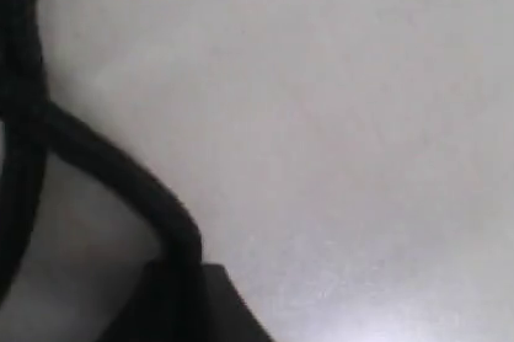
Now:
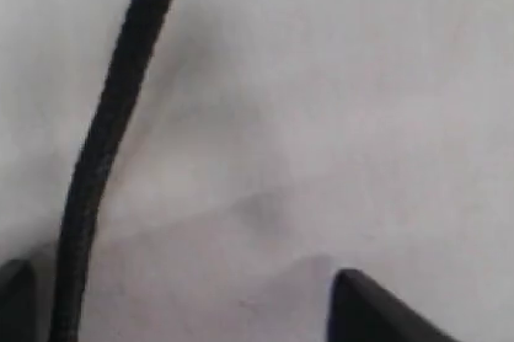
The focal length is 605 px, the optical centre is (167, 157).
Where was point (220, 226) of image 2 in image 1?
out of view
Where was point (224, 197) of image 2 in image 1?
out of view
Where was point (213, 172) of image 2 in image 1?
out of view
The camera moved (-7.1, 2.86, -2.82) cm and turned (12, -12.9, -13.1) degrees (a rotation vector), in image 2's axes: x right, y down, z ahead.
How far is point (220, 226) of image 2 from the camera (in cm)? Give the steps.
Match in image 1: out of view, so can't triangulate
Depth by eye ≈ 12.6 cm
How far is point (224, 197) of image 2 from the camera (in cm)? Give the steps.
Match in image 1: out of view, so can't triangulate
Depth by eye ≈ 12.4 cm
